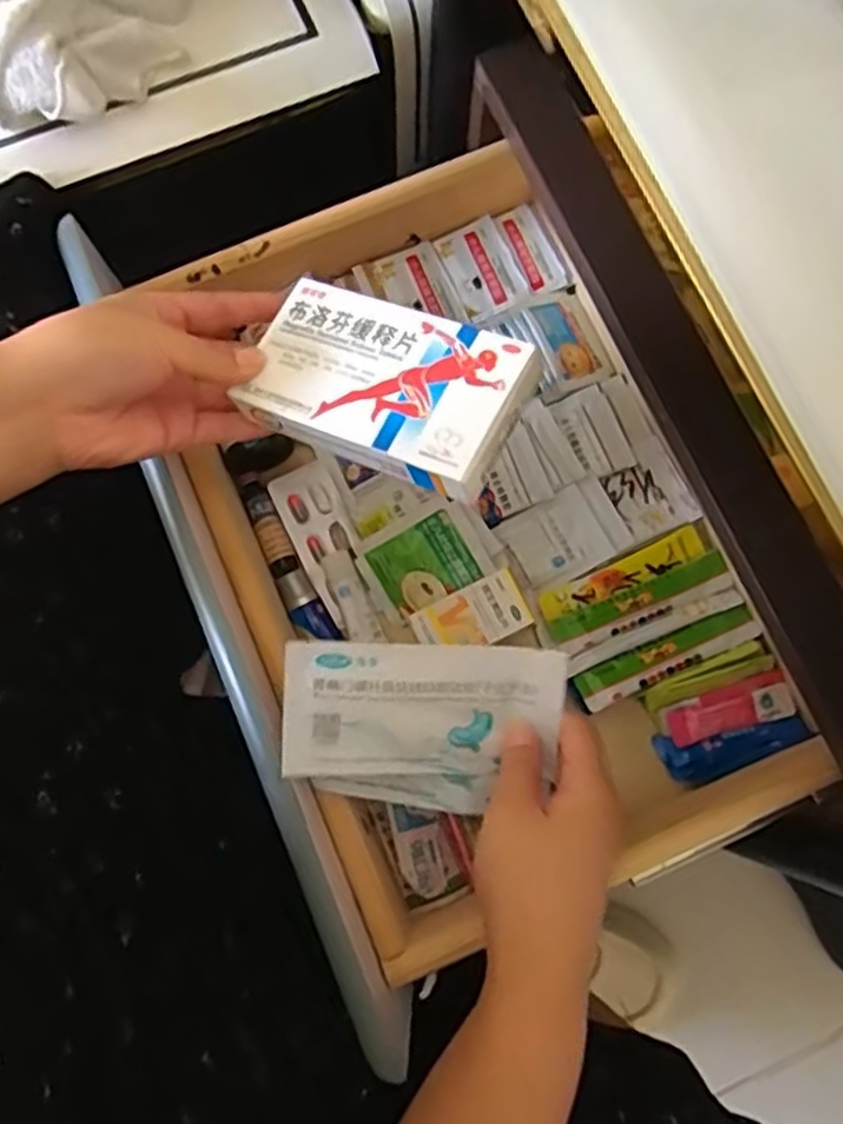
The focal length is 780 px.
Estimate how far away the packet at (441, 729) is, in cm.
36.9
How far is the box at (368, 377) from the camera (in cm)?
35.4
